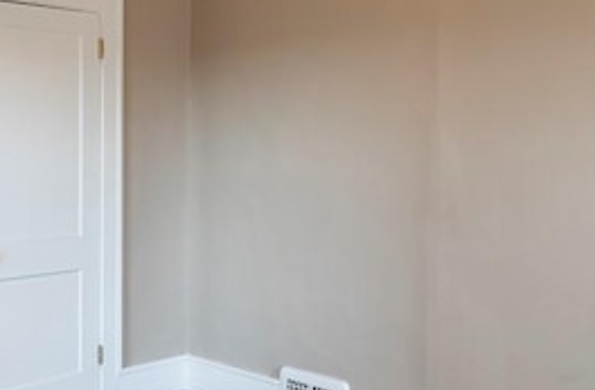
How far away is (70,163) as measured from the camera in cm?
373

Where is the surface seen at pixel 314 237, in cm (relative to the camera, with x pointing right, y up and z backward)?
(6, -20, -378)

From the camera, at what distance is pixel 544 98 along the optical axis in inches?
122

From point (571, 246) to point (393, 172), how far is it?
30.2 inches

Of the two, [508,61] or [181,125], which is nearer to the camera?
[508,61]

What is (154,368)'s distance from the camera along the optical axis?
4.14 metres

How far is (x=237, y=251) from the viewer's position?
410cm

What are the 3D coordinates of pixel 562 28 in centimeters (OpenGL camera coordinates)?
(93, 61, -305)

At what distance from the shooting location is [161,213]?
417 centimetres

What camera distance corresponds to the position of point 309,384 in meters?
3.77

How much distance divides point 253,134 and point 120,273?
981 millimetres

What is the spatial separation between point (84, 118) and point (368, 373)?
1.78 meters

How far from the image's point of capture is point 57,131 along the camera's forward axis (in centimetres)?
366

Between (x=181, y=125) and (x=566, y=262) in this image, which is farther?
(x=181, y=125)

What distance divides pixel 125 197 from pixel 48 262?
547 mm

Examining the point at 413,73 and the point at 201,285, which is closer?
the point at 413,73

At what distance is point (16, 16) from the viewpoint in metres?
3.45

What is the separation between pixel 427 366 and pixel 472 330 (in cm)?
26

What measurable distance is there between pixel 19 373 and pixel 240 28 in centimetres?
202

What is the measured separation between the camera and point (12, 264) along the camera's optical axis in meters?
3.49

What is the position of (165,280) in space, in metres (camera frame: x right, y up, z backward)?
(-0.71, -0.46, -4.21)
